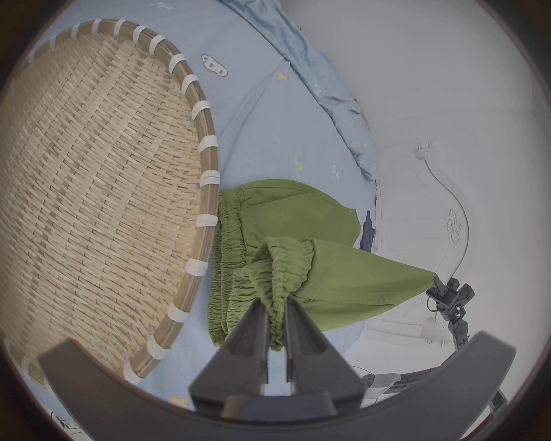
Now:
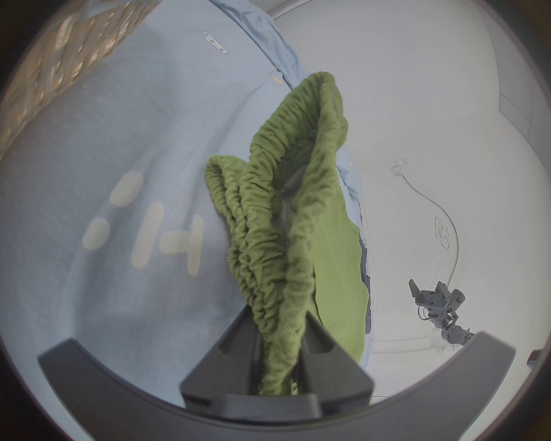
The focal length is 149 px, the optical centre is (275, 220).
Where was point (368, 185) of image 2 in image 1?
[388, 165]
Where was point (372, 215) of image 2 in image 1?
[388, 196]
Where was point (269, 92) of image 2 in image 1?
[268, 100]
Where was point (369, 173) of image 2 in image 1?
[391, 153]
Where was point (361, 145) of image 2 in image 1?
[386, 121]
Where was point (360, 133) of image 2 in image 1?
[386, 109]
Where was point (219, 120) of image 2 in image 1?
[222, 159]
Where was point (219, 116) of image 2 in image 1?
[222, 155]
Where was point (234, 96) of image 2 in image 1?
[233, 128]
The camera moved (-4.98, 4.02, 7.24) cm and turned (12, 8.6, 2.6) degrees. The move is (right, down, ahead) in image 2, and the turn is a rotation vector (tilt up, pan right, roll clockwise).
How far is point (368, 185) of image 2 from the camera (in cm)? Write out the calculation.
In image 1: (388, 165)
Lens distortion: too large to triangulate
Depth by eye ~ 113.4 cm
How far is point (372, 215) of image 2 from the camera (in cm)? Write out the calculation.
In image 1: (388, 196)
Lens distortion: too large to triangulate
Depth by eye ~ 101.0 cm
